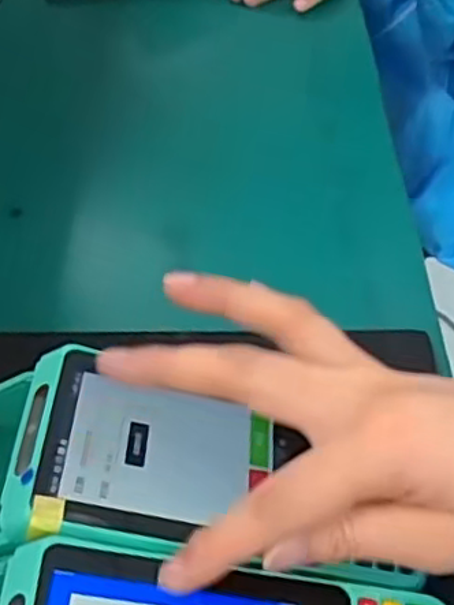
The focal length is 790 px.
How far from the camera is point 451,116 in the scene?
76.7cm

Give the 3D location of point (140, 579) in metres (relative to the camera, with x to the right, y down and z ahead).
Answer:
(-0.027, 0.087, 0.247)

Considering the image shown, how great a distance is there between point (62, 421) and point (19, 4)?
17.88 inches

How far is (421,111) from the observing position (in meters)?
0.794

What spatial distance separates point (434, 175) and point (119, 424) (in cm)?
56.3

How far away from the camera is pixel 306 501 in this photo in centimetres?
23.4

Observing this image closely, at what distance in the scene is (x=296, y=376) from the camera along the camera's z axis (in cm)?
25.8

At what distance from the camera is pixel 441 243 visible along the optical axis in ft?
2.753

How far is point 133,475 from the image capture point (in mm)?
273

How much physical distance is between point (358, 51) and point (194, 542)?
42.2 cm

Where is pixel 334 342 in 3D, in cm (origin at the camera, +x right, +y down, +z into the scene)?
(3.6, 1.3, 26.8)

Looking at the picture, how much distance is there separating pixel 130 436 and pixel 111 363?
0.033 metres

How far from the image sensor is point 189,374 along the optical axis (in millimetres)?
259

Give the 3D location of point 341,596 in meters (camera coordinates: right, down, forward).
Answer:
(0.037, 0.097, 0.263)

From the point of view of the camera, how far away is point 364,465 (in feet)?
0.758

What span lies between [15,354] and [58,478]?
0.108 m

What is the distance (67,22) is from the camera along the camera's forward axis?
0.624 metres

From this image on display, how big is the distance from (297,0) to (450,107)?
230 millimetres
